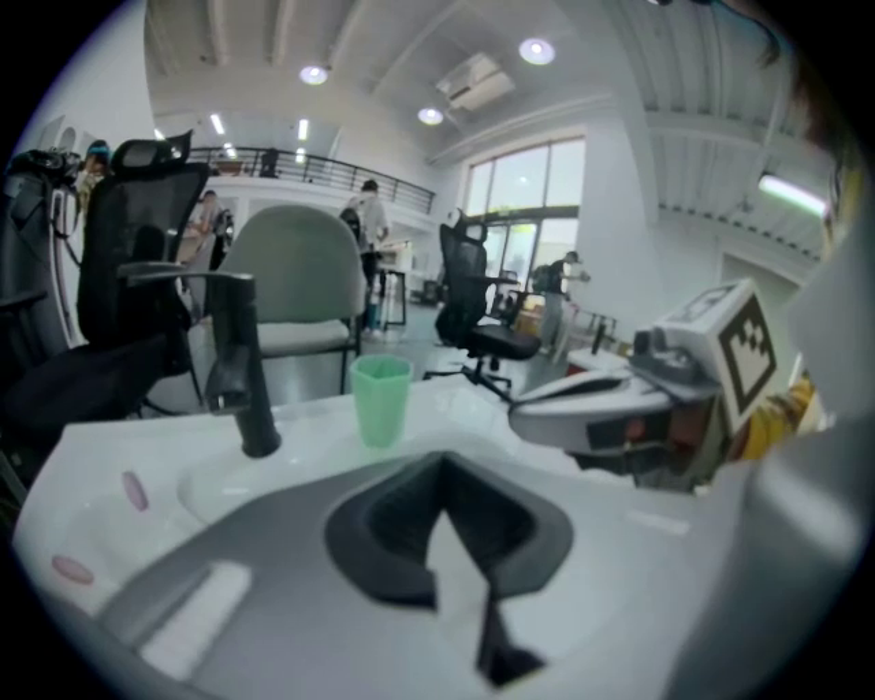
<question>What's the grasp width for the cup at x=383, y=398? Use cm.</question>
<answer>Looks like 5 centimeters.</answer>
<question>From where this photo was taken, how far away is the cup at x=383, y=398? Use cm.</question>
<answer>20 centimeters, roughly.</answer>
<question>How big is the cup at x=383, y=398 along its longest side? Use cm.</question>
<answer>It comes to about 11 centimeters.</answer>
